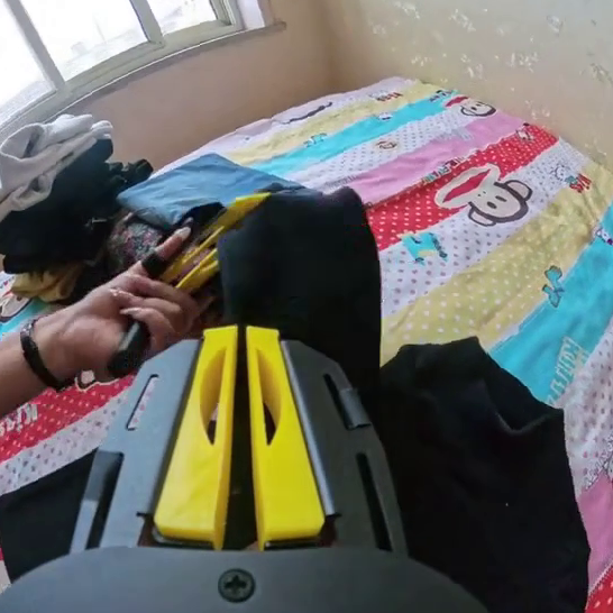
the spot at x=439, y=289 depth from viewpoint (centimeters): 44.2
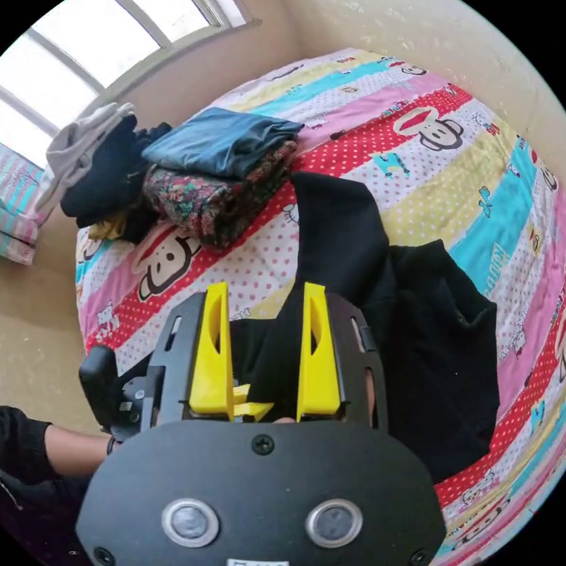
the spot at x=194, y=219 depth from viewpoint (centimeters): 27.7
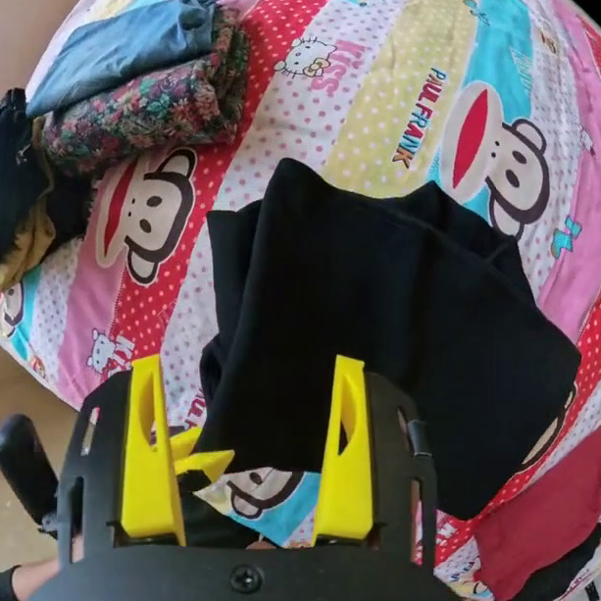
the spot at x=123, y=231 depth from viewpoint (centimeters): 36.3
